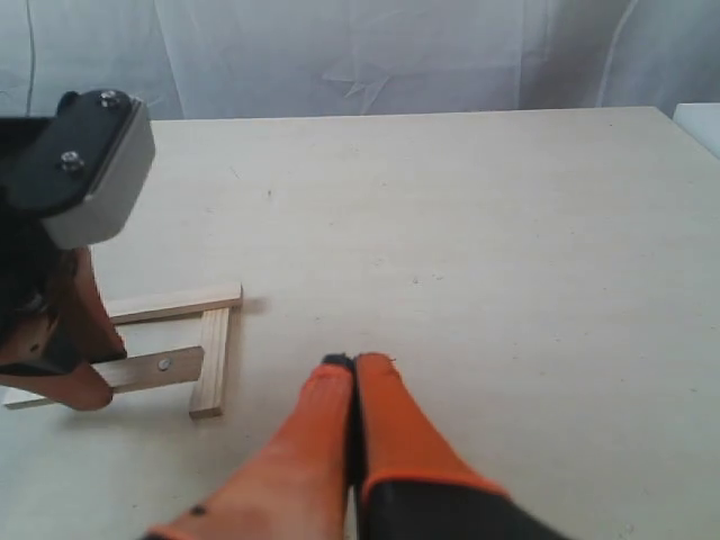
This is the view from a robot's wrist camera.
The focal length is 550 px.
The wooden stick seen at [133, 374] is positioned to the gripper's left.
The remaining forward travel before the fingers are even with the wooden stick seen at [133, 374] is 157 mm.
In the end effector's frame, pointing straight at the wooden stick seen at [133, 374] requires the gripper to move down.
